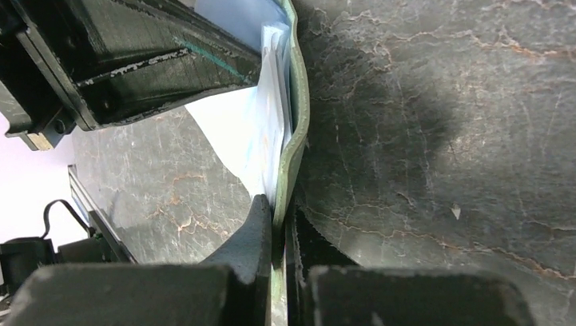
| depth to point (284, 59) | 0.147 m |
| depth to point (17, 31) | 0.123 m |
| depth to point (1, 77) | 0.126 m |
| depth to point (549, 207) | 0.095 m |
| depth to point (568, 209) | 0.092 m |
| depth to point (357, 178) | 0.145 m |
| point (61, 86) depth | 0.142 m |
